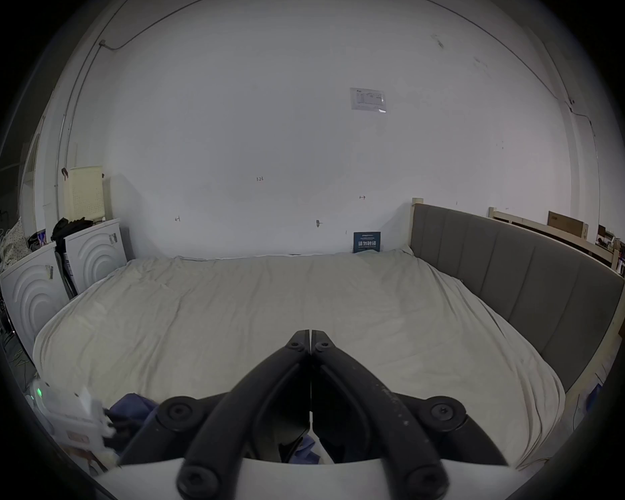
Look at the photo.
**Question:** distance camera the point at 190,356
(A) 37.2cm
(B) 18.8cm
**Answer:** A

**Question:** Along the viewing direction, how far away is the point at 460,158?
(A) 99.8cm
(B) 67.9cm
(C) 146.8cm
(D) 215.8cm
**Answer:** A

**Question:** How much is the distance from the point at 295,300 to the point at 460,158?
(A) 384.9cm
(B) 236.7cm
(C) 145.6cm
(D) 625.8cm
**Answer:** C

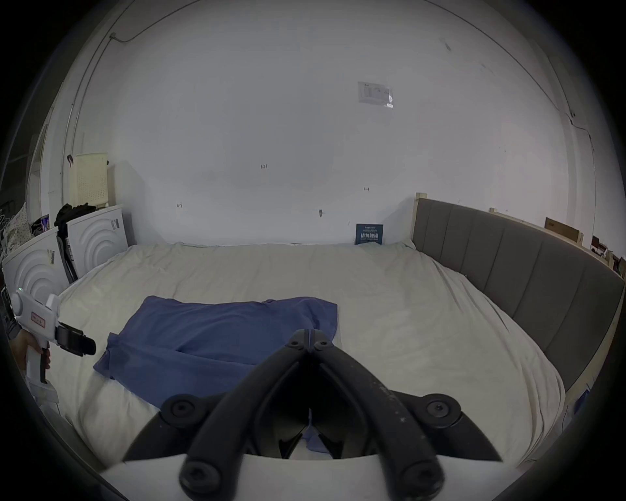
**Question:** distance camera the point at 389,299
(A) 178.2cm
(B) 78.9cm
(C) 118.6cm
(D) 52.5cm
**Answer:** D

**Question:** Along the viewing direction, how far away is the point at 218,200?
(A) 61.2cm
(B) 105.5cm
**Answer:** B

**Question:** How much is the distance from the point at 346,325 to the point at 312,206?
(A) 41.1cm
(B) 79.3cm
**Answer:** B

